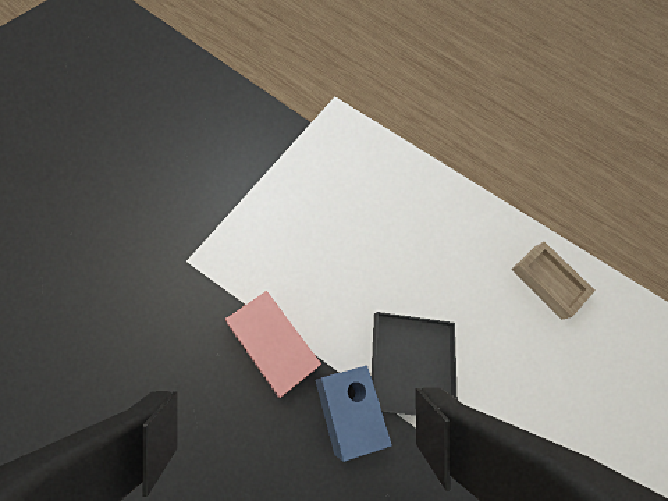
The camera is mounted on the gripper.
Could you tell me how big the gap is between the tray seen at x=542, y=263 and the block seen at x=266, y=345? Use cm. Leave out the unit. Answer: 26.2
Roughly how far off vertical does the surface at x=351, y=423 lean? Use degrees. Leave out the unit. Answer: 90
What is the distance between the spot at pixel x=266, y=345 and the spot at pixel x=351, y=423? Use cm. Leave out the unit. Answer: 10.3
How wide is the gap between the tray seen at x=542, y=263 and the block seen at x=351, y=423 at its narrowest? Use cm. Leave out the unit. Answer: 22.7
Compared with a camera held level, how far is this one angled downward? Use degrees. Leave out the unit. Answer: 66
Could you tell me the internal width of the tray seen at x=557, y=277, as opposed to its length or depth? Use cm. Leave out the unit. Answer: 3.5
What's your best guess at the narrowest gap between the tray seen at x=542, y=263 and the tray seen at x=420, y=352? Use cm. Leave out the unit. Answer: 11.1
